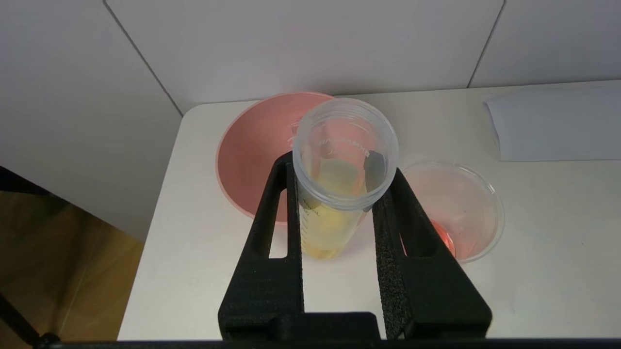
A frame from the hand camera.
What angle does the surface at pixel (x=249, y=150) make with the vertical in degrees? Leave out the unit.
24
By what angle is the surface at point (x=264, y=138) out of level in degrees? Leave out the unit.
61
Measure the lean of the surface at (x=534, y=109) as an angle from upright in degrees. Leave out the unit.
88
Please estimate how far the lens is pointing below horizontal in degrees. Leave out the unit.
60
